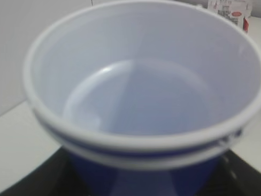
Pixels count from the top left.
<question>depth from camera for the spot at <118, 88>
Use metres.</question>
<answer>0.124 metres</answer>
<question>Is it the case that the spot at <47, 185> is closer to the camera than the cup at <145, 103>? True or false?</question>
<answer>true</answer>
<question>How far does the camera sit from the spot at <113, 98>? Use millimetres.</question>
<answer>125 millimetres</answer>
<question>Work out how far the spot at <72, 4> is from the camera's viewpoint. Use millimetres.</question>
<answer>460 millimetres</answer>
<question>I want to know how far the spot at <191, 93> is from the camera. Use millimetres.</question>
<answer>121 millimetres</answer>
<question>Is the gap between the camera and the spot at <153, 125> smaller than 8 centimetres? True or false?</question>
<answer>false</answer>
